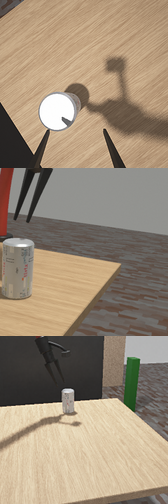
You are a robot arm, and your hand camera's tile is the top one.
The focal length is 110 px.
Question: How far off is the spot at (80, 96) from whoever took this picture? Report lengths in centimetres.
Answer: ~30.1 cm

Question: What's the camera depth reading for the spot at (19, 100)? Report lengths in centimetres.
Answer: ~30.5 cm

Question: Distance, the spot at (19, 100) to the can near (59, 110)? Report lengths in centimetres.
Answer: ~19.2 cm

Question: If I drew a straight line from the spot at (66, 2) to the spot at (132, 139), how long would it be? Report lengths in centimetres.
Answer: ~43.3 cm

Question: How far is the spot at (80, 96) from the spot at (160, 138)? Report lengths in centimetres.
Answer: ~23.0 cm

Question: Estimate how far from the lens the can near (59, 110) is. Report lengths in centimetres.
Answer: ~17.8 cm

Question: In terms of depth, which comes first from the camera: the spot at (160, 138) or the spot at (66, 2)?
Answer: The spot at (160, 138)

